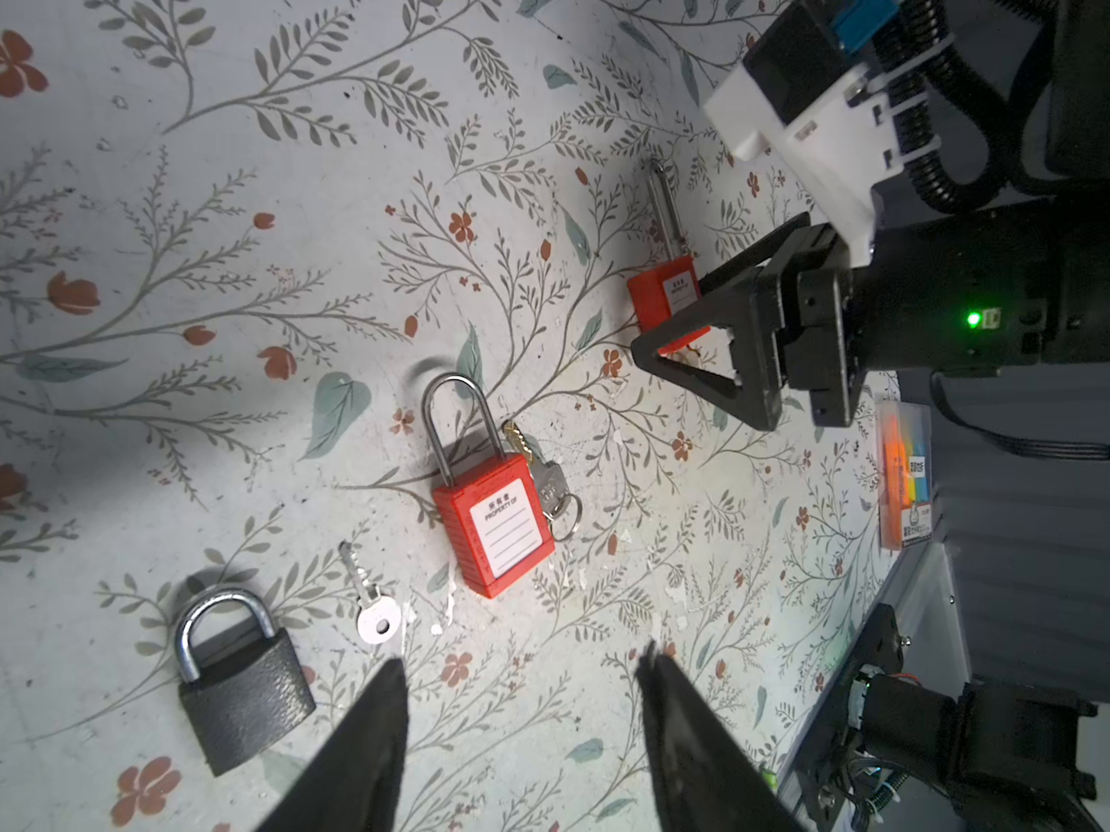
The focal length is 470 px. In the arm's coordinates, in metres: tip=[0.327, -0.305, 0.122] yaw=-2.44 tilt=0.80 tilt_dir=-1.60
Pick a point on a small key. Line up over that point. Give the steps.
Small key: at (379, 611)
Spot straight below the gripper: (364, 582)
Offset right in the picture: about 0.007 m
Offset up in the picture: about -0.012 m
Picture right, in the arm's axes = (cos(yaw), sin(yaw)) = (cos(-2.44), sin(-2.44)) = (-0.764, -0.645)
Picture up, in the arm's axes = (-sin(yaw), cos(yaw)) = (0.645, -0.764)
Move = offset right * picture right + offset up * picture up = 0.007 * (-0.764, -0.645) + (-0.012) * (0.645, -0.764) = (-0.013, 0.005) m
Goal = tip + move = (0.327, -0.305) + (-0.013, 0.005) = (0.314, -0.300) m
Distance to move = sqrt((-0.013)^2 + 0.005^2) = 0.014 m
Lined up before moving (within 0.02 m)? 0.014 < 0.02, so yes
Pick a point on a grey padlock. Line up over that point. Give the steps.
Grey padlock: at (245, 697)
Spot straight below the gripper: (364, 582)
Offset right in the picture: about -0.040 m
Offset up in the picture: about -0.027 m
Picture right, in the arm's axes = (cos(yaw), sin(yaw)) = (cos(-2.44), sin(-2.44)) = (-0.764, -0.645)
Picture up, in the arm's axes = (-sin(yaw), cos(yaw)) = (0.645, -0.764)
Move = offset right * picture right + offset up * picture up = -0.040 * (-0.764, -0.645) + (-0.027) * (0.645, -0.764) = (0.013, 0.046) m
Goal = tip + move = (0.327, -0.305) + (0.013, 0.046) = (0.340, -0.259) m
Distance to move = sqrt(0.013^2 + 0.046^2) = 0.048 m
Lined up before moving (within 0.02 m)? 0.048 >= 0.02, so no
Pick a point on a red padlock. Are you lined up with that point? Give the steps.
Red padlock: at (490, 509)
Spot straight below the gripper: (364, 582)
Offset right in the picture: about 0.045 m
Offset up in the picture: about 0.025 m
Picture right, in the arm's axes = (cos(yaw), sin(yaw)) = (cos(-2.44), sin(-2.44)) = (-0.764, -0.645)
Picture up, in the arm's axes = (-sin(yaw), cos(yaw)) = (0.645, -0.764)
Move = offset right * picture right + offset up * picture up = 0.045 * (-0.764, -0.645) + 0.025 * (0.645, -0.764) = (-0.018, -0.048) m
Goal = tip + move = (0.327, -0.305) + (-0.018, -0.048) = (0.309, -0.353) m
Distance to move = sqrt((-0.018)^2 + (-0.048)^2) = 0.051 m
Lined up (within 0.02 m)? 0.051 >= 0.02, so no
